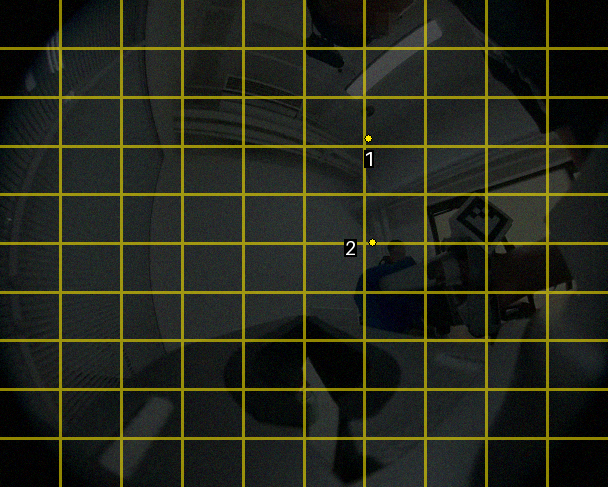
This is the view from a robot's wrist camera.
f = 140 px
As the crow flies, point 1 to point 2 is 2.01 m.
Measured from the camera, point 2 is 2.69 m away.
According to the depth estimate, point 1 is 2.19 m from the camera.
